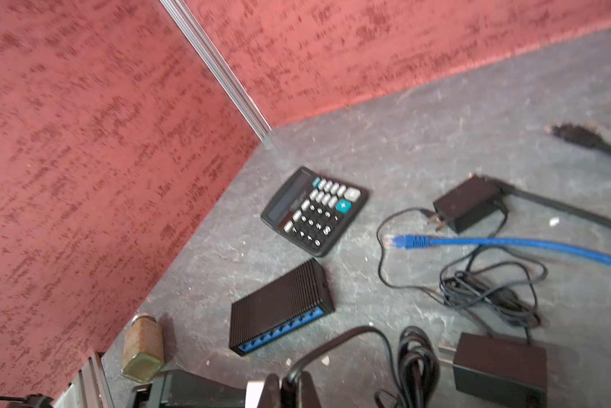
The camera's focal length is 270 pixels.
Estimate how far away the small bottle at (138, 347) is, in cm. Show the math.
Physical size: about 6.5 cm
Opposite edges: (123, 346), (164, 350)
Apparent size = sqrt((164 - 123)^2 + (350 - 346)^2) = 41 px
Distance from the camera = focal length * physical size / apparent size = 270 * 6.5 / 41 = 42.8 cm
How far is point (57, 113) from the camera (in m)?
0.564
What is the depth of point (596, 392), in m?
0.170
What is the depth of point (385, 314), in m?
0.280
